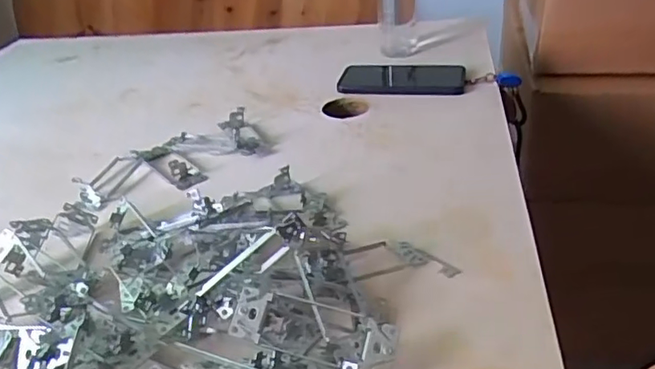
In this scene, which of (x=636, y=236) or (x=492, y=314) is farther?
(x=636, y=236)

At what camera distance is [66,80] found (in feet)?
2.68

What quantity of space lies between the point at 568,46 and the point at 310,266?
0.59 metres

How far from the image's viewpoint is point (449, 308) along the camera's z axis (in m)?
0.40

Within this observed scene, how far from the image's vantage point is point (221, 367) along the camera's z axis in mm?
352

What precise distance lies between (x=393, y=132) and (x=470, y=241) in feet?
0.64

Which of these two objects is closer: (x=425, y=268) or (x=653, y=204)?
(x=425, y=268)

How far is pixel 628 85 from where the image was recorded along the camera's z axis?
2.661 feet

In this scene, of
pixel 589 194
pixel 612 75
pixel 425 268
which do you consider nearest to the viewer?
pixel 425 268

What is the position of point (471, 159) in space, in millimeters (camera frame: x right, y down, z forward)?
(147, -26, 566)

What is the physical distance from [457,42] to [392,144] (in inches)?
12.86

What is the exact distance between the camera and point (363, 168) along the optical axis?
1.854 feet

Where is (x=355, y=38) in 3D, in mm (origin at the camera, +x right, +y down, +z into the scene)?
(45, -229, 867)

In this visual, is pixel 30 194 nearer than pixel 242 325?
No

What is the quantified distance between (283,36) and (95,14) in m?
1.03

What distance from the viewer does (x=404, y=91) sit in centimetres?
69.7

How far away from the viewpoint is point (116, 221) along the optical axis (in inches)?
19.58

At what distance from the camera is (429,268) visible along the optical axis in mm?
437

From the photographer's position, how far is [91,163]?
630 millimetres

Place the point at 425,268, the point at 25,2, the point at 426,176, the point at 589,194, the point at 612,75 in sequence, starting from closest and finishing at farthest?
the point at 425,268, the point at 426,176, the point at 612,75, the point at 589,194, the point at 25,2

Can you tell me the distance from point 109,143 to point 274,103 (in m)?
0.21

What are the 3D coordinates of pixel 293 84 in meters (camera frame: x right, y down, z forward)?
(-0.047, -0.136, 0.755)

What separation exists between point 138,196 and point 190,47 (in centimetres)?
39.0
